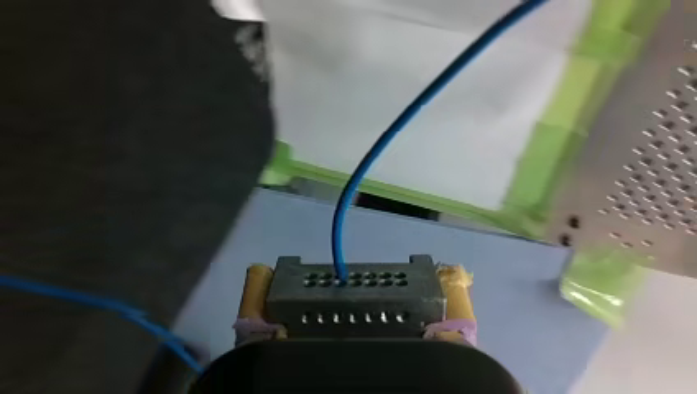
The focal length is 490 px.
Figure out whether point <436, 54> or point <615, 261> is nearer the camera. point <436, 54>
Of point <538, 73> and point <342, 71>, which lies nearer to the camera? point <538, 73>
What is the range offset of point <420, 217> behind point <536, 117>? about 14.5 cm
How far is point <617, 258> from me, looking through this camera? about 52.8 cm
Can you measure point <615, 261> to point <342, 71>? about 35.1 cm
